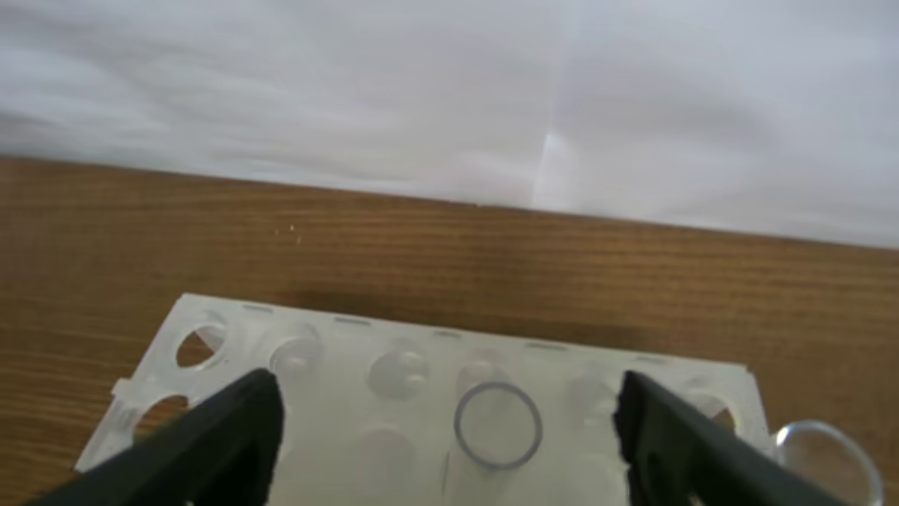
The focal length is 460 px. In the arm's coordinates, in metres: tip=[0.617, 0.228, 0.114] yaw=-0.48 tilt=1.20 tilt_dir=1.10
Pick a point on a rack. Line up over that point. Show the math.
Rack: at (351, 373)
Spot straight below the gripper: (450, 448)
Gap right in the image ≈ -0.029 m
Gap up in the image ≈ 0.020 m
Image right, in the arm's axes = (cos(yaw), sin(yaw)) = (cos(-0.48), sin(-0.48)) = (0.887, -0.462)
Image up, in the arm's axes = (-sin(yaw), cos(yaw)) = (0.462, 0.887)
Move = gap right × image right + gap up × image up = -0.029 × (0.887, -0.462) + 0.020 × (0.462, 0.887) = (-0.016, 0.031) m
New position = tip + move = (0.617, 0.228) + (-0.016, 0.031) = (0.601, 0.259) m
Distance to move = √((-0.016)² + 0.031²) = 0.035 m
Lined up already (within 0.02 m)? 0.035 ≥ 0.02, so no
